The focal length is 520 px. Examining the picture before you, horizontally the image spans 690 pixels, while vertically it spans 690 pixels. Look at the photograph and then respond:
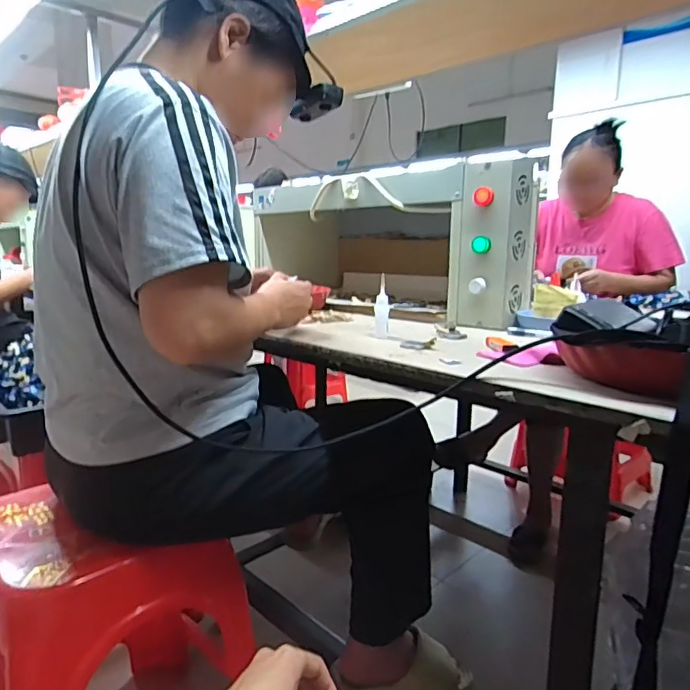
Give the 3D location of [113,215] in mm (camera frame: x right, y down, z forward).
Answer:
(-239, -134, 536)

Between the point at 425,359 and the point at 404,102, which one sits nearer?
the point at 425,359

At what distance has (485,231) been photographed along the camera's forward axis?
2.944 feet

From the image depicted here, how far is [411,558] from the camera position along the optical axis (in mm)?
925

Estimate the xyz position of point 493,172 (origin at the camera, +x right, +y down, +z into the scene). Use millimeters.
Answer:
(250, -290, 879)

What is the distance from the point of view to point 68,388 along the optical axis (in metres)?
0.62

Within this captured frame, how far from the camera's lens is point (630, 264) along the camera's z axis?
1.80 meters

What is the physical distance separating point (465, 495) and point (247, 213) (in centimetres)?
130.2

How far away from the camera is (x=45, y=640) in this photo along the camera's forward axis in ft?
1.95

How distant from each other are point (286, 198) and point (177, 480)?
851 mm

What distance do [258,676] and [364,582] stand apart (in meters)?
0.51

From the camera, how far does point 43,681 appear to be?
0.59m

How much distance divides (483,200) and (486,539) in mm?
1241

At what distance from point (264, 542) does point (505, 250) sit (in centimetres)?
91.3

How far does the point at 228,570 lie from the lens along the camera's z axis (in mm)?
764

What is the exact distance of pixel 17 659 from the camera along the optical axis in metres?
0.58

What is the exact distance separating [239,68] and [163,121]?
23.8 cm

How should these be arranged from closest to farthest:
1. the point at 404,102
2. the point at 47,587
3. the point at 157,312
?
the point at 157,312 < the point at 47,587 < the point at 404,102

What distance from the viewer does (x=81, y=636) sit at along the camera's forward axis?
1.997 ft

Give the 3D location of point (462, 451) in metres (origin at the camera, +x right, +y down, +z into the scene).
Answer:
(0.438, 0.394, 1.968)

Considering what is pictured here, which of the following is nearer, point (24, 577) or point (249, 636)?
point (24, 577)

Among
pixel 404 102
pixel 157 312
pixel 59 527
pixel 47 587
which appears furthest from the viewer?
pixel 404 102
